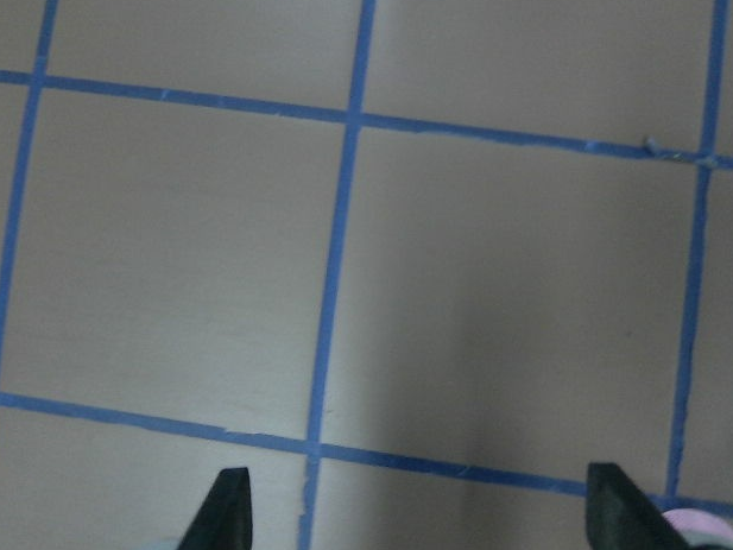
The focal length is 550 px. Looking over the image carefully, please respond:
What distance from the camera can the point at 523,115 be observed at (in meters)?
0.390

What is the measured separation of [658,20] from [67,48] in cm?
43.5

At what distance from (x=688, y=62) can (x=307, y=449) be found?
38.2 cm

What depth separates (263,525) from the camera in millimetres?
386

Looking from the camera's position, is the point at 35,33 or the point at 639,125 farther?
the point at 35,33

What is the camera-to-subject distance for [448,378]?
15.03 inches

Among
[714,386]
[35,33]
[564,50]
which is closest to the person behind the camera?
[714,386]

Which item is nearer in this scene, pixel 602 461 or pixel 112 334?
pixel 602 461

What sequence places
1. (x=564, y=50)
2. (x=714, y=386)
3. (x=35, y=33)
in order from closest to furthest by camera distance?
(x=714, y=386) → (x=564, y=50) → (x=35, y=33)

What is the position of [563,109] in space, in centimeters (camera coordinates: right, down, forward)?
(13.9, -11.7, 38.8)

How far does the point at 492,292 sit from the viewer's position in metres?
0.383

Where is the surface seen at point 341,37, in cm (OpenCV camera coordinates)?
(-1.8, -17.4, 40.5)

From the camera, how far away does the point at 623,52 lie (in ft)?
1.274

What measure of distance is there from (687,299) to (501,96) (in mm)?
190

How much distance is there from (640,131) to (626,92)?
1.17 inches

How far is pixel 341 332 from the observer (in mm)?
390

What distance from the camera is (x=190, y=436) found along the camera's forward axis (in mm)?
393

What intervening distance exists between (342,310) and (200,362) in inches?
4.30

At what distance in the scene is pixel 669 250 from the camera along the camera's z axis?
1.234 feet

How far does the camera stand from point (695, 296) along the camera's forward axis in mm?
373

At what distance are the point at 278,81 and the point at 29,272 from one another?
0.232 m

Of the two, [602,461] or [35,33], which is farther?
[35,33]

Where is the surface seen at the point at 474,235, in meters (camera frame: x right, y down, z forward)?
(0.076, -0.028, 0.387)
